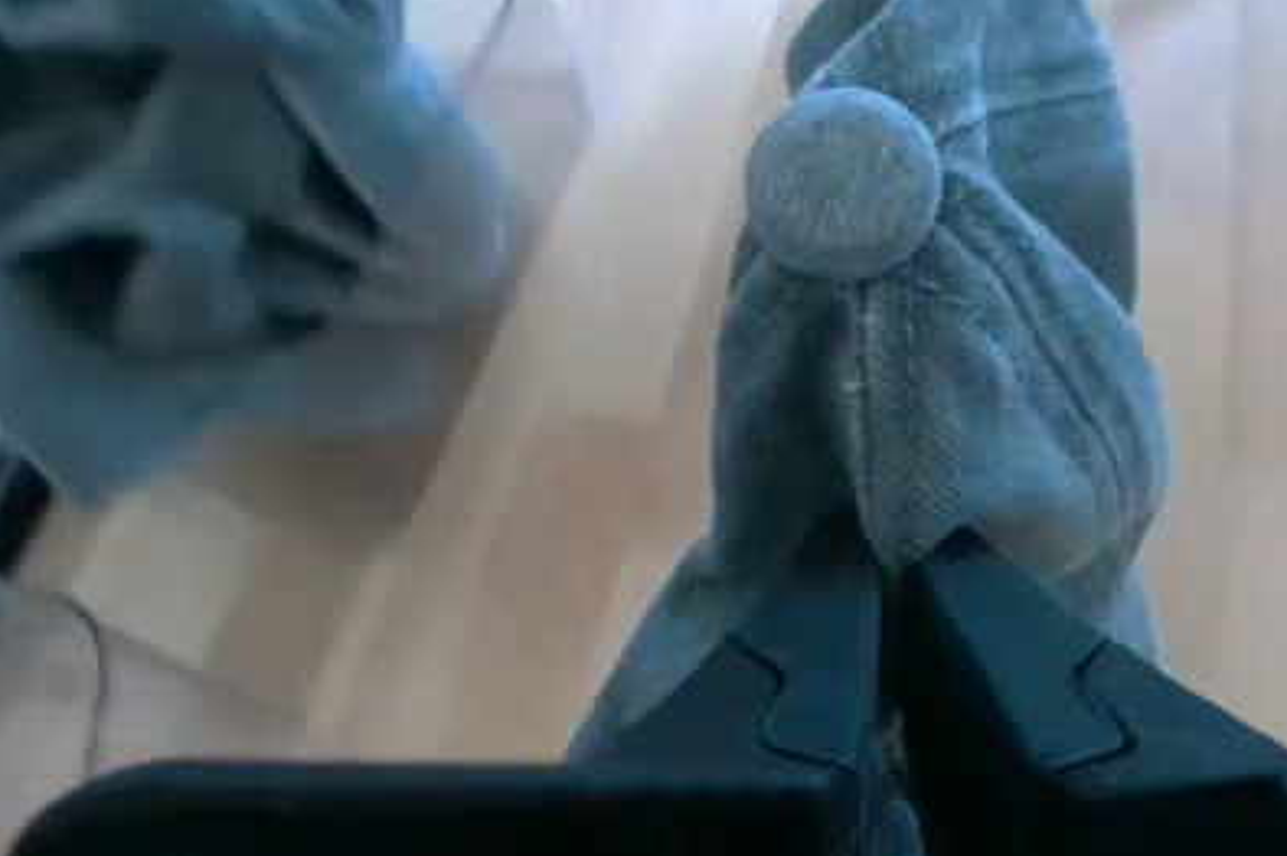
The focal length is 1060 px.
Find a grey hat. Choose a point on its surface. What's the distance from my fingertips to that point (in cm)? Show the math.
Where the fingertips would meet: pixel (885, 564), depth ~ 11.0 cm
Grey hat: pixel (948, 318), depth ~ 10.4 cm
Forward = object depth - fingertip depth = 10.4 - 11.0 = -0.6 cm
Right of the fingertips ~ 0.6 cm
Down from the fingertips ~ -2.5 cm
Distance = sqrt(forward**2 + right**2 + down**2) = sqrt((-0.6)**2 + 0.6**2 + (-2.5)**2) = 2.6 cm
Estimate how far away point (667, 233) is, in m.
0.416
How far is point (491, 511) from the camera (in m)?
0.373
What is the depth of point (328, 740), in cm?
34.5
